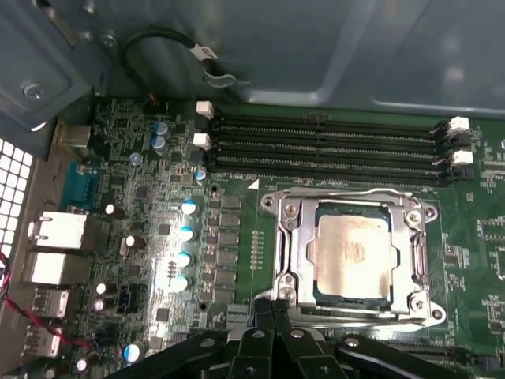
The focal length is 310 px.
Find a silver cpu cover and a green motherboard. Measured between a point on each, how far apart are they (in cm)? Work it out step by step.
Silver cpu cover: pixel (355, 253), depth ≈ 16.8 cm
Green motherboard: pixel (465, 240), depth ≈ 17.8 cm
Difference in the image plane ≈ 6.7 cm
Depth difference = 17.8 − 16.8 = 1.0 cm
Straight-line distance = √(difference in the image plane² + depth difference²) = √(6.7² + 1.0²) = 6.8 cm
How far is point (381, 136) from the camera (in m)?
0.193
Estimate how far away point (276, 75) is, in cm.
17.8
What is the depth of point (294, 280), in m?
0.169
